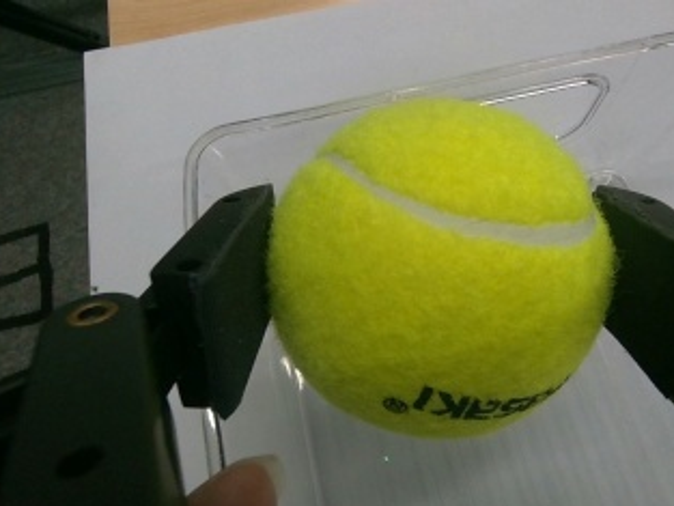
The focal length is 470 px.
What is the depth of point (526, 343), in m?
0.080
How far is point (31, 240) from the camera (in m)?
0.940
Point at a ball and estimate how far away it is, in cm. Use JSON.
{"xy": [440, 263], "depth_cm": 7.7}
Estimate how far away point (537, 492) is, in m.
0.153
